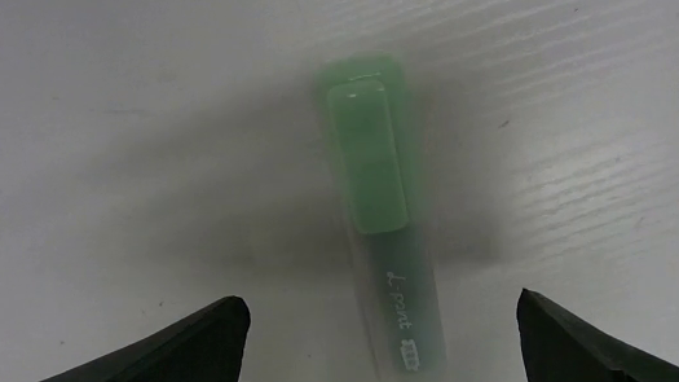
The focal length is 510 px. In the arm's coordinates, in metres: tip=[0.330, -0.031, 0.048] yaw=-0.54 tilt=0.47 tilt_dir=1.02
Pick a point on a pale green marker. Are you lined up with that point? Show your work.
Pale green marker: at (386, 237)
Going straight down, the gripper lands at: (382, 287)
Error right in the image ≈ 0.001 m
Error up in the image ≈ 0.017 m
Image right, in the arm's axes = (cos(yaw), sin(yaw)) = (cos(-0.54), sin(-0.54)) = (0.858, -0.514)
Image up, in the arm's axes = (-sin(yaw), cos(yaw)) = (0.514, 0.858)
Move = error right × image right + error up × image up = 0.001 × (0.858, -0.514) + 0.017 × (0.514, 0.858) = (0.010, 0.014) m
Target = tip + move = (0.330, -0.031) + (0.010, 0.014) = (0.340, -0.017) m
Length of the move = √(0.010² + 0.014²) = 0.017 m
Lined up (within 0.02 m)? 0.017 < 0.02, so yes
